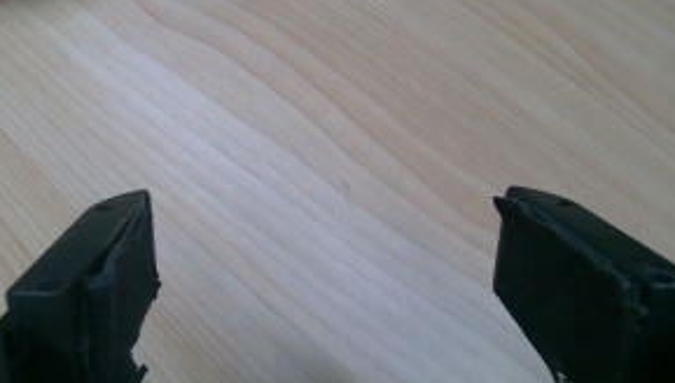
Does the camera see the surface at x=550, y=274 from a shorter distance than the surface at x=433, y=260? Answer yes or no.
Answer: yes
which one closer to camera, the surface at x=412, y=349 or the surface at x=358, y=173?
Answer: the surface at x=412, y=349
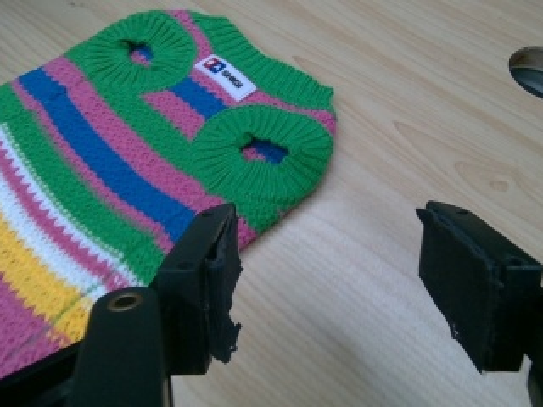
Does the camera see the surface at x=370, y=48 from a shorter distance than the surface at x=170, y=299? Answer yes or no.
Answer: no
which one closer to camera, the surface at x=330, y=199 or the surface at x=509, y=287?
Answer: the surface at x=509, y=287
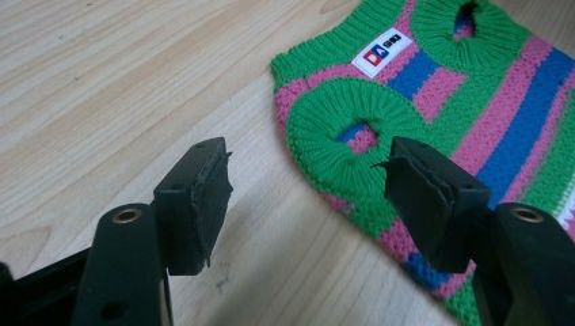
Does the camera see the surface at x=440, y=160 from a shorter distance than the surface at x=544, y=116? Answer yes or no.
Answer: yes
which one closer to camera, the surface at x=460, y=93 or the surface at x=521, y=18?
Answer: the surface at x=460, y=93
